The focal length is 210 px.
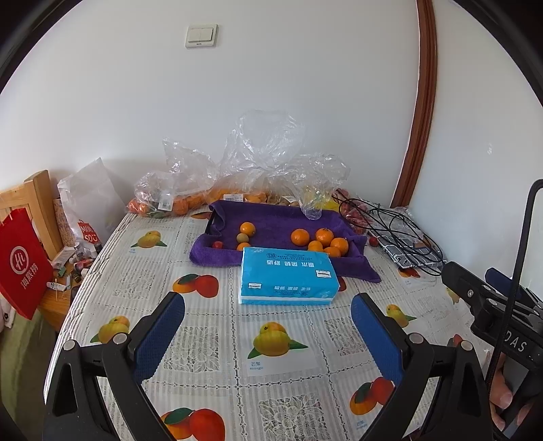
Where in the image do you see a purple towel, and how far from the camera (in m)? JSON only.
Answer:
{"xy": [271, 223], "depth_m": 0.539}

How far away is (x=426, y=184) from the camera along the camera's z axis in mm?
611

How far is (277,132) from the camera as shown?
1.533 feet

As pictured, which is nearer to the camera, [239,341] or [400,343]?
[400,343]

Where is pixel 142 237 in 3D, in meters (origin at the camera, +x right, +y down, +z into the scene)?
(-0.294, 0.004, 0.425)

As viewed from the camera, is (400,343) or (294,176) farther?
(294,176)

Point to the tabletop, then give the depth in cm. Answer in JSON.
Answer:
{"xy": [210, 325], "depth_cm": 28.4}

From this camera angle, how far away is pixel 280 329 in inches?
11.65

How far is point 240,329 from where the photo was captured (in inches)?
11.30

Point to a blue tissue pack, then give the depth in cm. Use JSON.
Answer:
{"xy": [287, 279], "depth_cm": 30.8}

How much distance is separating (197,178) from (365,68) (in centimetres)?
64.5

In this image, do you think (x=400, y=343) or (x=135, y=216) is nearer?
(x=400, y=343)

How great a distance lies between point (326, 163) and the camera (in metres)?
0.414

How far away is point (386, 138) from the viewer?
2.037 feet

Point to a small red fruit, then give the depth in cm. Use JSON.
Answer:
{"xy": [217, 244], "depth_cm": 40.7}

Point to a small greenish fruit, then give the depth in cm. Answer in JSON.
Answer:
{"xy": [242, 237], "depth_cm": 44.3}

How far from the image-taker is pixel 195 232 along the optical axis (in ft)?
1.547

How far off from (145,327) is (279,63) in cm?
66.8

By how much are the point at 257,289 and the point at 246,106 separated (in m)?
0.511

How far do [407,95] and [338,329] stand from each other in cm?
82.7

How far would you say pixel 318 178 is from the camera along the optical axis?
45.2 centimetres

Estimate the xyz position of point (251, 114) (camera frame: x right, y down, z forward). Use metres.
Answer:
(-0.036, -0.275, 0.414)
